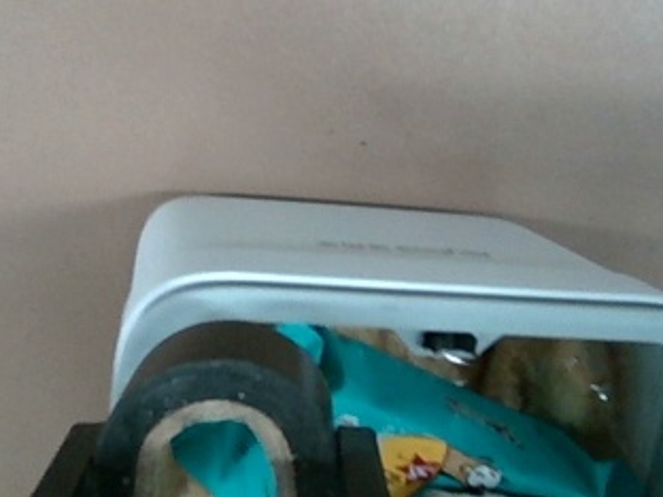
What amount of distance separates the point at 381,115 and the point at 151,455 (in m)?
0.173

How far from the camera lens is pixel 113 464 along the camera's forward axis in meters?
0.142

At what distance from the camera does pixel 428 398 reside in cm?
21.8

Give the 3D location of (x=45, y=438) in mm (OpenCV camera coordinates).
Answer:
(-104, 69, 295)

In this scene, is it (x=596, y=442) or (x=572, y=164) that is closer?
(x=596, y=442)

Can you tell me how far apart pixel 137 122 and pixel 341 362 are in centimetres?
11.6

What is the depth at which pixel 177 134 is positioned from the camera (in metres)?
0.275

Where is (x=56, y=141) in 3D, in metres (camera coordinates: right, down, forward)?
(-0.092, -0.036, 0.268)

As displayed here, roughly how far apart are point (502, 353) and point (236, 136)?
11.2 cm

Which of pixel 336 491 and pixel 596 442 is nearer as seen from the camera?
pixel 336 491

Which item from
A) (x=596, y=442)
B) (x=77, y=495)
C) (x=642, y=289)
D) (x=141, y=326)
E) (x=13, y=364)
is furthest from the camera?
(x=13, y=364)

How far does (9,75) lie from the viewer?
0.260m

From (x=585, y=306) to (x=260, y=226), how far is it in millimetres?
91

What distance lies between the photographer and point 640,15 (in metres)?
0.296

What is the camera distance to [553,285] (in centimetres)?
20.1

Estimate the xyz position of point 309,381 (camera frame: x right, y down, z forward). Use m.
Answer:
(-0.004, 0.023, 0.148)

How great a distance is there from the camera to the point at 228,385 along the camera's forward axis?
141 millimetres

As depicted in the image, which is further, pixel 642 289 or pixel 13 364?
pixel 13 364

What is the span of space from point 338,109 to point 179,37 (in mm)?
60

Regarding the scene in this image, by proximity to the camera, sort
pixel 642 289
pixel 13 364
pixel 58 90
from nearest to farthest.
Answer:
pixel 642 289, pixel 58 90, pixel 13 364

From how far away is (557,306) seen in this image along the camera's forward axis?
19.0 centimetres

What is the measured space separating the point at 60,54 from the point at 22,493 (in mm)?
160

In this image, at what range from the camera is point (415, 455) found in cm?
21.0
